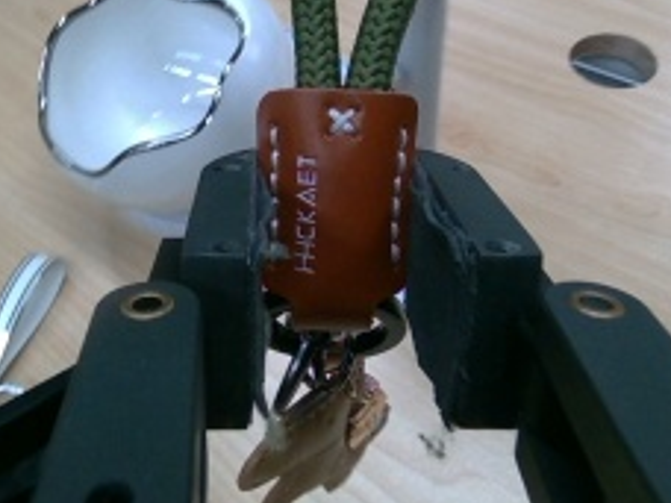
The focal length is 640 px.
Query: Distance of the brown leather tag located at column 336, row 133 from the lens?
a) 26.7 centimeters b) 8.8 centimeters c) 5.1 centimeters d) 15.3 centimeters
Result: b
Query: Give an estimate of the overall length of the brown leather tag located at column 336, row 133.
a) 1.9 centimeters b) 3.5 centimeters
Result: b
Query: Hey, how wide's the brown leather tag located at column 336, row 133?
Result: 1.9 centimeters
